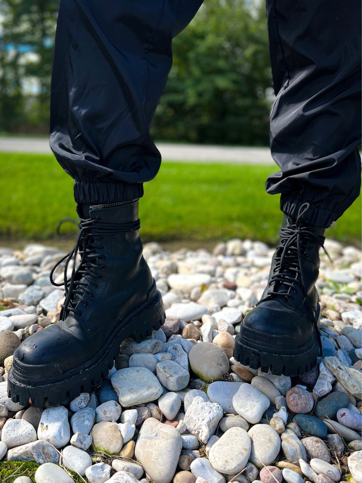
Roughly how far is the speckled stone at (299,400) from the black combat boot at (92,313) in the actual scene? Answer in a sentence. Answer: The distance of the speckled stone at (299,400) from the black combat boot at (92,313) is about 12.5 in.
Camera distance of the chunky lug sole at (86,369)? Answer in a sentence. Answer: The chunky lug sole at (86,369) sits 31.8 in from the camera.
Can you estimate how far the chunky lug sole at (86,369) is from the black shoe lace at (294,262)? Answer in a sentence. Answer: The chunky lug sole at (86,369) lies at a distance from the black shoe lace at (294,262) of about 13.5 in.
